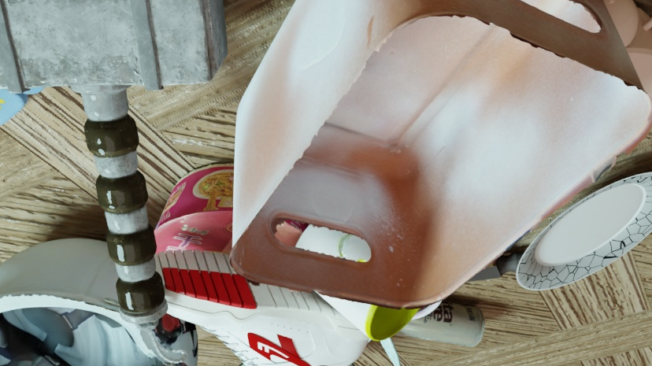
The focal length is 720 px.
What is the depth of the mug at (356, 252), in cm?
67.3
